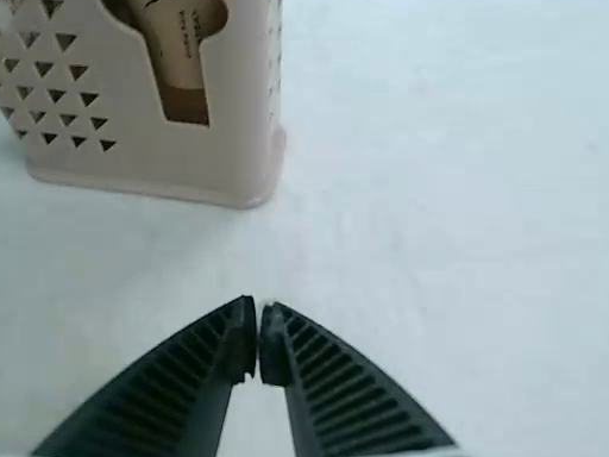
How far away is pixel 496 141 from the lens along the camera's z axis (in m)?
0.321

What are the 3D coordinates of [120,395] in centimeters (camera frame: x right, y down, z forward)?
(-3.2, 3.0, 9.4)

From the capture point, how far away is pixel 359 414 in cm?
9.1

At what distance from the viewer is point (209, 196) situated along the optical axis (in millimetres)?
282

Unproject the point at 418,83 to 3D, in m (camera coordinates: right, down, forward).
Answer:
(0.073, -0.093, 0.348)

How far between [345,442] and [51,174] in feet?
0.827

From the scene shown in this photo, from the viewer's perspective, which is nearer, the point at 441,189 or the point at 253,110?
the point at 253,110

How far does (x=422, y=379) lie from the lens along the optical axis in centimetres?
23.5

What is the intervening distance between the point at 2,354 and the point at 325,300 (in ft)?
0.478

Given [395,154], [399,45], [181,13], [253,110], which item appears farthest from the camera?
[399,45]

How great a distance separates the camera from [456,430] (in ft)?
0.732

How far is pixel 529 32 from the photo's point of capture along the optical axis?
1.257 ft

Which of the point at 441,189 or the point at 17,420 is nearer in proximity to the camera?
the point at 17,420

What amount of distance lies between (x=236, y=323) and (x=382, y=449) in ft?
0.162

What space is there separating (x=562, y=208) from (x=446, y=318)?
9.7cm

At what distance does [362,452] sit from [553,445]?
0.175 m

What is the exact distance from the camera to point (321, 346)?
4.46 inches

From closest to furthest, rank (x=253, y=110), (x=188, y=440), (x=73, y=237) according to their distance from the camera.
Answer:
1. (x=188, y=440)
2. (x=253, y=110)
3. (x=73, y=237)

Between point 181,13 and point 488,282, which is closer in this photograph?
point 181,13

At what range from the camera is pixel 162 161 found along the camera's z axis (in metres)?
0.265

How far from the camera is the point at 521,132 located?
1.068 feet

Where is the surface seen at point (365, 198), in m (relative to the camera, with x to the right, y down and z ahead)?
(0.033, -0.016, 0.291)

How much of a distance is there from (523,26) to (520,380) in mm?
265
